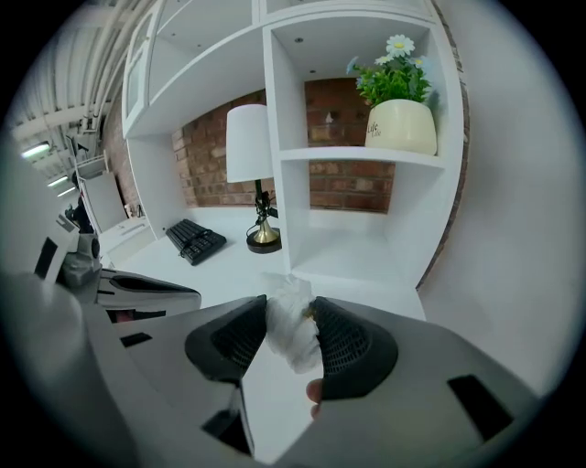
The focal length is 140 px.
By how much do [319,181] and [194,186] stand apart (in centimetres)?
70.3

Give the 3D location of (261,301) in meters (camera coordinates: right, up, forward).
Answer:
(-0.024, -0.051, 0.097)

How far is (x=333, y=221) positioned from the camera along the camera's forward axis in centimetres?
46.5

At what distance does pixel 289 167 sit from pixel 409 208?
0.276 m

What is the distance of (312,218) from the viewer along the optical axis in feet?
1.588

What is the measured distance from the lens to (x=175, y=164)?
1.846 ft

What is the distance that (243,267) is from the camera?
0.351 metres

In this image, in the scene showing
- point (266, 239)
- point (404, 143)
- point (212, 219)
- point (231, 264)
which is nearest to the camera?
point (404, 143)

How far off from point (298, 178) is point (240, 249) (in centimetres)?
28.1

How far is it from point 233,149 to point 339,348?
36.2 centimetres

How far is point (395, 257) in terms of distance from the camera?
315 mm

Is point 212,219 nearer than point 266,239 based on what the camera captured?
No

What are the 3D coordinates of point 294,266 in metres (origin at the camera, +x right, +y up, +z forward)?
(0.003, -0.080, 0.325)

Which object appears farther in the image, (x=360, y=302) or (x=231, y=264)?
(x=231, y=264)

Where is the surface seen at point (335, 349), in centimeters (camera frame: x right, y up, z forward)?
(2.7, -7.4, 7.0)

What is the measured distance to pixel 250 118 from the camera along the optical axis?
0.794ft

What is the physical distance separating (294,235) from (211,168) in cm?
60.2

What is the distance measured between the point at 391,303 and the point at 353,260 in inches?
5.21

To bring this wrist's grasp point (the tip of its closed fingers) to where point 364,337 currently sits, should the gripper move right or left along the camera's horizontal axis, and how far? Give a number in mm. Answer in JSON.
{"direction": "right", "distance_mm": 40}

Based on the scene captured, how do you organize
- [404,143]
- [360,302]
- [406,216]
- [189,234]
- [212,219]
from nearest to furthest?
[404,143] < [360,302] < [406,216] < [189,234] < [212,219]

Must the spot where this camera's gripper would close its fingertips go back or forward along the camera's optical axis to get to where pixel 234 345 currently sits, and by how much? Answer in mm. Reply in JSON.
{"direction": "back", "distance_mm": 47}

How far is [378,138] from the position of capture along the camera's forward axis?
169mm

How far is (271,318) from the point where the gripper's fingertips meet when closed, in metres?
0.019

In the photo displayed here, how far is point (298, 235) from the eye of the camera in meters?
0.341

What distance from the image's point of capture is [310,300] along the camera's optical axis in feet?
0.338

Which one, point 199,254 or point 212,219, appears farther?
point 212,219

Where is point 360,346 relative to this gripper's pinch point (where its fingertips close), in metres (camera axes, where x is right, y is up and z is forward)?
(0.039, -0.002, -0.055)
